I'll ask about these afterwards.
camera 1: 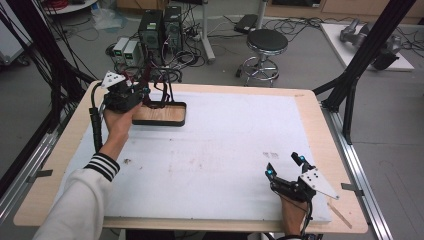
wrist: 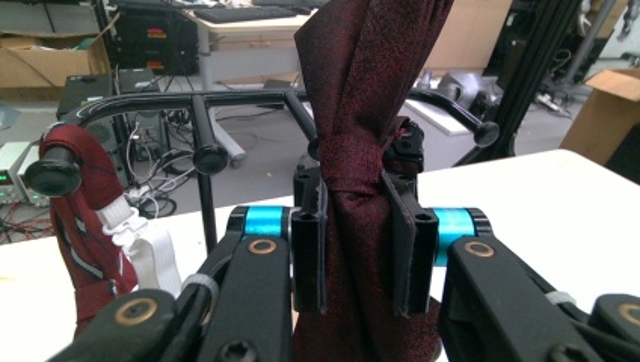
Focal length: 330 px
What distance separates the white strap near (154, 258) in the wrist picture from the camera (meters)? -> 0.135
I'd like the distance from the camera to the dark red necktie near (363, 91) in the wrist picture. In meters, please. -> 0.078
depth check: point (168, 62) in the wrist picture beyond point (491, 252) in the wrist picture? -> yes
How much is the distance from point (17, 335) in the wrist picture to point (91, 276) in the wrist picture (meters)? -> 0.160
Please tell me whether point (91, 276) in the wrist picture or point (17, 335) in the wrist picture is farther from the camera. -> point (17, 335) in the wrist picture
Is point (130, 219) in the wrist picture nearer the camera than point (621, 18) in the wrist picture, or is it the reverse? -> point (130, 219) in the wrist picture
